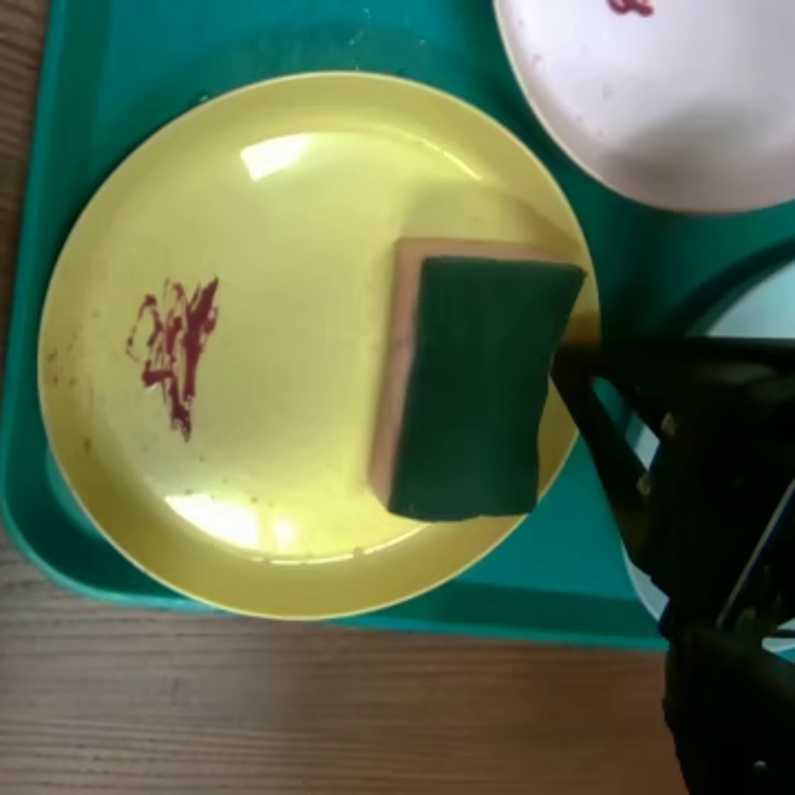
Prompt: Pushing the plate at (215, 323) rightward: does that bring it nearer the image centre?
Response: Yes.

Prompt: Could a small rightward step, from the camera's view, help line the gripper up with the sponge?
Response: Yes.

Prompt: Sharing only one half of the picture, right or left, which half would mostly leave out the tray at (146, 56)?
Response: Right.

